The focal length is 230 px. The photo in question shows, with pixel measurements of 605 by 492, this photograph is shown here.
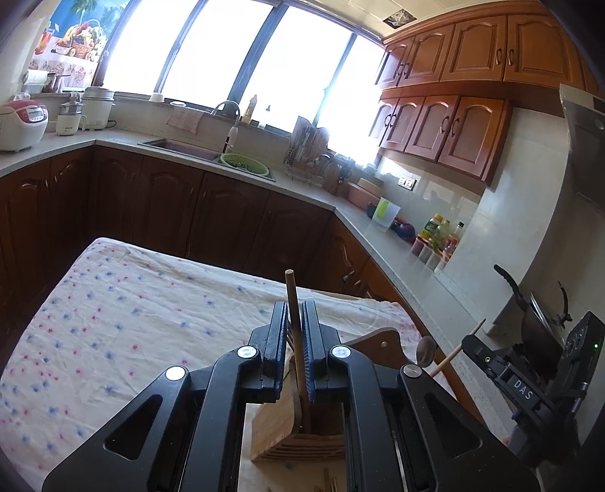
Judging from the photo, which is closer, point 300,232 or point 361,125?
point 300,232

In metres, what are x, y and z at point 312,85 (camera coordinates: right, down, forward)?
(0.171, -1.304, 1.534)

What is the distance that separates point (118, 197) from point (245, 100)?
1.148m

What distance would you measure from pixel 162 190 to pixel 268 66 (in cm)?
126.9

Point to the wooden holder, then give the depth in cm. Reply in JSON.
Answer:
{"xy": [287, 428], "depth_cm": 12.8}

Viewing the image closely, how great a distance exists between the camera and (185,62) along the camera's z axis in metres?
1.268

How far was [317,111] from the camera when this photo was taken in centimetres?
163.4

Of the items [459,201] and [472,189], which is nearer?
[472,189]

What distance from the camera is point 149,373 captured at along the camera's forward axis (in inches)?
8.59

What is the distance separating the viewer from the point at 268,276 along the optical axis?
1.404m

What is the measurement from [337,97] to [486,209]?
148.8 cm

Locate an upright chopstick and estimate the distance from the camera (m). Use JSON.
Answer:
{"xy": [293, 314], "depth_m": 0.119}

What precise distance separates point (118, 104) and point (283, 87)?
132.3 cm

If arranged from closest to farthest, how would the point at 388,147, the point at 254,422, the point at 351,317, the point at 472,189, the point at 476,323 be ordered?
the point at 254,422 < the point at 351,317 < the point at 476,323 < the point at 472,189 < the point at 388,147

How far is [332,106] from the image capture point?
1.642 metres

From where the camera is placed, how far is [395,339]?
17.9cm

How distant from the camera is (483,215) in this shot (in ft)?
2.249

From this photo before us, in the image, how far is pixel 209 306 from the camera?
36.6 cm

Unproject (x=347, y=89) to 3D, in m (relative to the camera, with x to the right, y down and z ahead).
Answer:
(0.468, -1.326, 1.582)
